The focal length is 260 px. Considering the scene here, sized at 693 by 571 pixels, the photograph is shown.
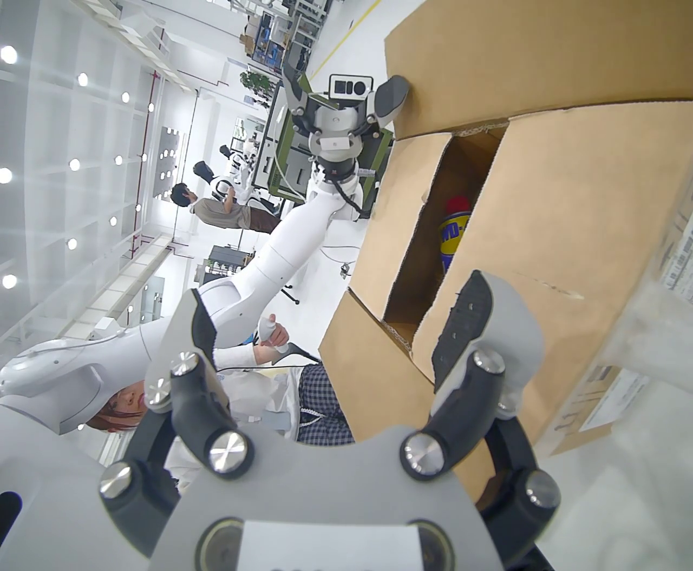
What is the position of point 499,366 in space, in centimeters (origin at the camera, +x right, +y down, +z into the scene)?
(4.6, 2.5, 6.9)

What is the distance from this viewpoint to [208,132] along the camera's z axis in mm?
5947

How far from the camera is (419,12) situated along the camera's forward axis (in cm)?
26.3

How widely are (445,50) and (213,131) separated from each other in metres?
7.162

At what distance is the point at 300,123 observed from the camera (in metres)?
0.325

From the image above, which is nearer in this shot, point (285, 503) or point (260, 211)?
point (285, 503)

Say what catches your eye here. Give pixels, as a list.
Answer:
- red cap [457,205]

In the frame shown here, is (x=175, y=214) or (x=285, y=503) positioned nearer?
(x=285, y=503)

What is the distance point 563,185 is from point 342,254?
7.014ft

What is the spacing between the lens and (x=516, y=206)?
173 mm

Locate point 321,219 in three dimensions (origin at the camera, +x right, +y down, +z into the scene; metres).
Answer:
(-0.024, -0.098, 0.448)

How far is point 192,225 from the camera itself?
238.98 inches

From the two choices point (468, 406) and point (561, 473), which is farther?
point (561, 473)

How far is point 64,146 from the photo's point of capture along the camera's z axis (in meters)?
4.101

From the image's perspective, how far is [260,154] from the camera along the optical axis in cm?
184.6

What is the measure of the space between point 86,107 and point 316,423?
6724 millimetres

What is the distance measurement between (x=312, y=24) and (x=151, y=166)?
464.9 centimetres

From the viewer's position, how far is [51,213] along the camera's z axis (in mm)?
4115
